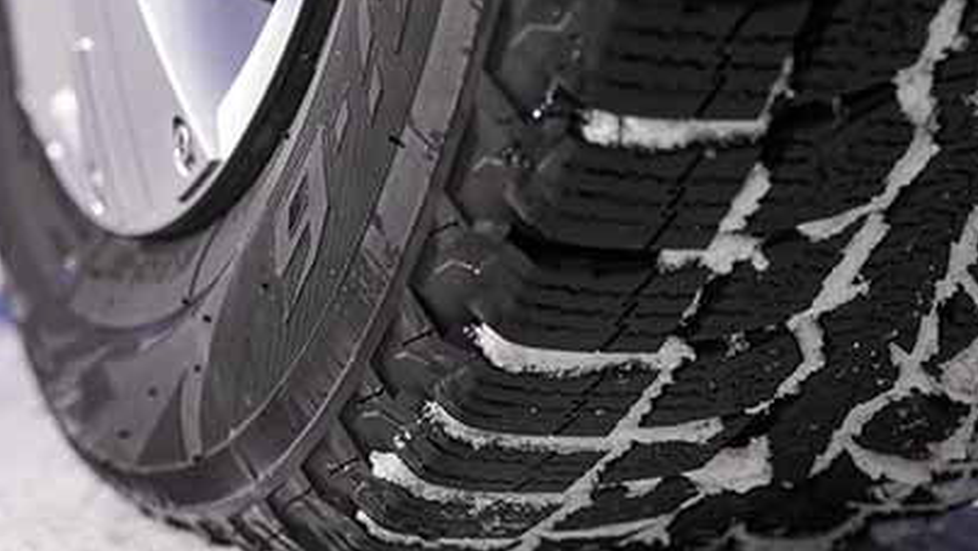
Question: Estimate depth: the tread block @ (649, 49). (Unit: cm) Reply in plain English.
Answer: The z-distance from the camera to the tread block @ (649, 49) is 51.9 centimeters.

